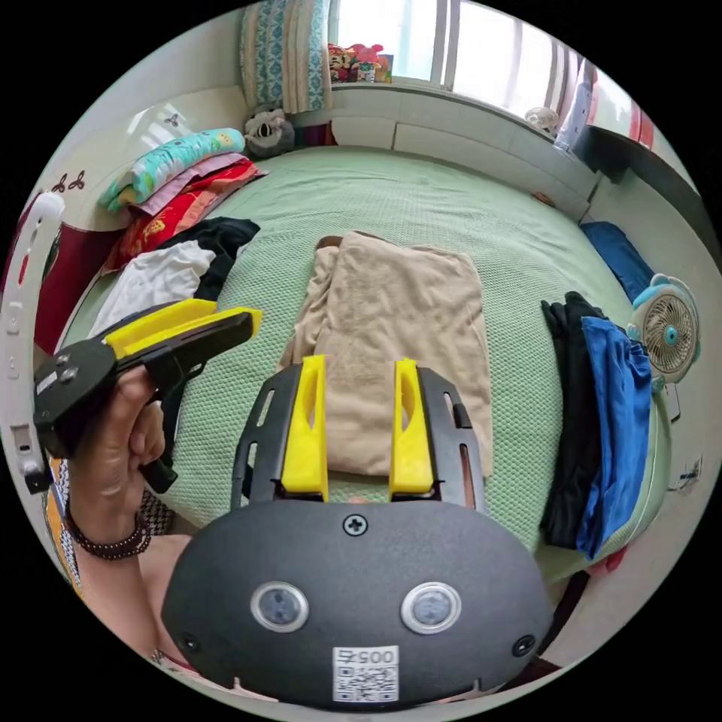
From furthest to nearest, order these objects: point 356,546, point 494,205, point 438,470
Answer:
point 494,205 > point 438,470 > point 356,546

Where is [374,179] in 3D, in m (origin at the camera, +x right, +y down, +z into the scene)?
(0.035, -0.610, 0.535)

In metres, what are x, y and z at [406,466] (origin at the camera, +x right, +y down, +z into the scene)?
(0.014, 0.034, 0.064)

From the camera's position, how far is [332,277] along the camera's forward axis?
27.1cm

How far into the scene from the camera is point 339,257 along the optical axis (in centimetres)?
27.4

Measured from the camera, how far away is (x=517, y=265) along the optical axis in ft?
1.135

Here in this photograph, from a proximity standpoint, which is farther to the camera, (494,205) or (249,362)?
(494,205)

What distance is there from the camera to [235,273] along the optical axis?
30.4 cm

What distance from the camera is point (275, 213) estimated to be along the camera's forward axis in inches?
16.17

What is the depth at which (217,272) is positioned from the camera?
24.6 cm

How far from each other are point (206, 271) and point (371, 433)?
0.316 m

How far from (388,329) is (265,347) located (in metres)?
0.159

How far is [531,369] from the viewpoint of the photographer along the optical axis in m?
0.242

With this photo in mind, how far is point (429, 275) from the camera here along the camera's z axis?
10.85 inches

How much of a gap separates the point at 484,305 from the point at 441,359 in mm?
133

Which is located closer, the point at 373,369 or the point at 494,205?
the point at 373,369

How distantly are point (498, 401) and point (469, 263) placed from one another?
0.726ft

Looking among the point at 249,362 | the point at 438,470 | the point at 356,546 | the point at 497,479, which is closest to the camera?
the point at 356,546

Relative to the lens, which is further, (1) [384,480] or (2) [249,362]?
(2) [249,362]

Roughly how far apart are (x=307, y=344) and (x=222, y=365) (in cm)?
12.1

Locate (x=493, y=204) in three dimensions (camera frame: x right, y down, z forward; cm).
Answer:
(46.8, -57.4, 53.5)

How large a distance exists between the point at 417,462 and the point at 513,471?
224 millimetres

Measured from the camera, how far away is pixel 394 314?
0.855ft
